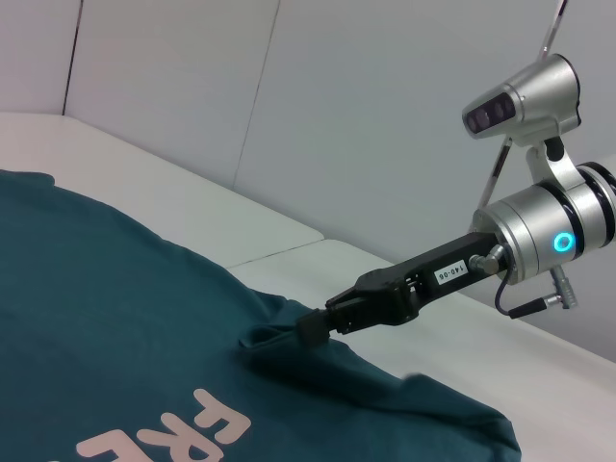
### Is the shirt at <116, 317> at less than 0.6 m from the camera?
Yes.

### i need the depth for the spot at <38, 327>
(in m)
0.440 m.

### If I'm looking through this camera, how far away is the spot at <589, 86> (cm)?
72.2 cm.

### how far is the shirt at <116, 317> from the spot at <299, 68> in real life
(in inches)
21.2 in.

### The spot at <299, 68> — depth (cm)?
89.3 cm.

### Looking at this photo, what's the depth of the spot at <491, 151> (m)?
0.784 m.

